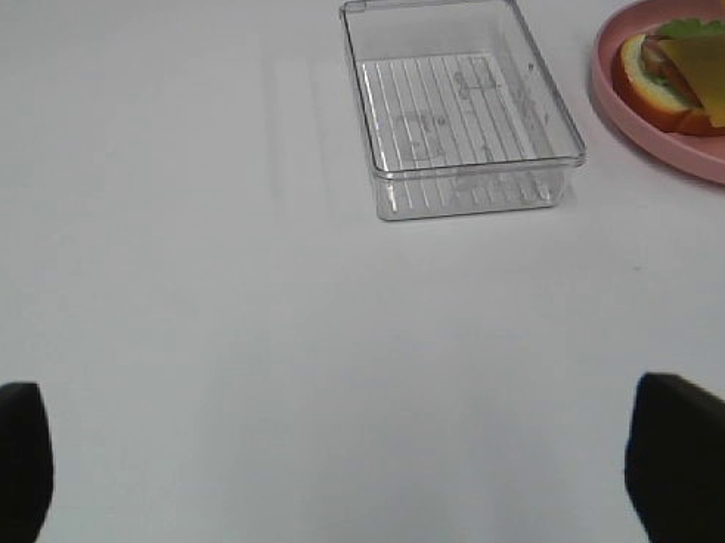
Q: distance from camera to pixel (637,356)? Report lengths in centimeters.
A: It's about 42.1 cm away.
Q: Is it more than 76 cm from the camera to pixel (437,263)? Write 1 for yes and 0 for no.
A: 0
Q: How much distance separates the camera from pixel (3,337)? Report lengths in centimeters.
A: Looks like 41.6 cm.
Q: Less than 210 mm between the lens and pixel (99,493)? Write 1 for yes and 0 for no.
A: 0
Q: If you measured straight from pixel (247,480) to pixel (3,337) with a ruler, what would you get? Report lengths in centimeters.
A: Around 16.9 cm, point to point.
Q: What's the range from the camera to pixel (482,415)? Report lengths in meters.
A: The depth is 0.395 m.
